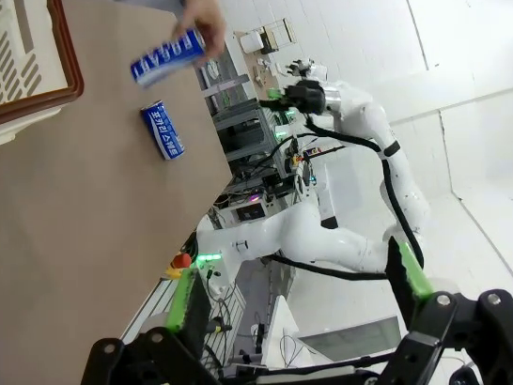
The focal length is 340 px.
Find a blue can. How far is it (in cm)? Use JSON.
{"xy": [159, 124], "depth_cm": 72.2}
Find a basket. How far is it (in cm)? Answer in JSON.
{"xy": [25, 68], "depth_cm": 27.3}
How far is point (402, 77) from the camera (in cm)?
399.5
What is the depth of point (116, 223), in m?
0.56
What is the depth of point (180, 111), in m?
0.91
